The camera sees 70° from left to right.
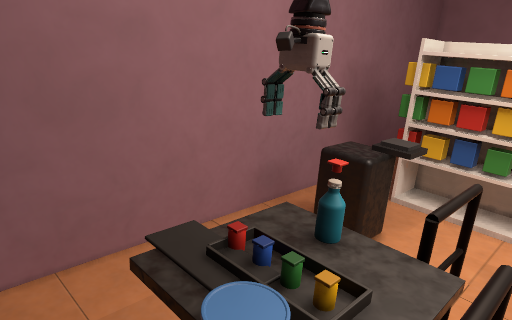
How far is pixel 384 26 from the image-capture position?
384.6 centimetres

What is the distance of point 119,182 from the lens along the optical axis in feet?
7.170

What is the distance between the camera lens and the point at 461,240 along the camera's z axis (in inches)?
43.51

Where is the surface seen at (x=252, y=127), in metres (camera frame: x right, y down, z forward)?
(-0.027, -0.253, 2.855)

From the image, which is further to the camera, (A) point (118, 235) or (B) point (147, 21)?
(A) point (118, 235)

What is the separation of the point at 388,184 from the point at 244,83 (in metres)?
1.261

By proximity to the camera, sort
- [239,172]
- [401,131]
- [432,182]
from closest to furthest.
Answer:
[239,172]
[401,131]
[432,182]

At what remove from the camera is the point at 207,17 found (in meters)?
2.316

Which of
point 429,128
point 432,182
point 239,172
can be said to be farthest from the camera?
point 432,182

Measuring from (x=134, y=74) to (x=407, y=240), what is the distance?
220.0 cm

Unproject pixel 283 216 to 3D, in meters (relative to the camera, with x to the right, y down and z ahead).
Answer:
(0.075, 0.154, 1.003)

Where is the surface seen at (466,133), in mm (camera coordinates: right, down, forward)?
(1667, -210, 2909)

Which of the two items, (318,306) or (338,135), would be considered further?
(338,135)

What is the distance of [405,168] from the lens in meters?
3.401

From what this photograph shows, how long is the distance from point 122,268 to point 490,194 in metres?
3.040

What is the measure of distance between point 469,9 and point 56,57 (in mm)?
4716

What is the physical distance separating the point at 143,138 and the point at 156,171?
243 millimetres

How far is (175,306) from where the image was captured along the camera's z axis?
2.132 feet

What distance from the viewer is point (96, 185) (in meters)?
2.090

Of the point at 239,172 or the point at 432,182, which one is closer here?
the point at 239,172

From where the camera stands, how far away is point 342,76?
3.541m

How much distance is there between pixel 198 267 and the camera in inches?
28.81

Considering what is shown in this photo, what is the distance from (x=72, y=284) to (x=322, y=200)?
1.690 meters
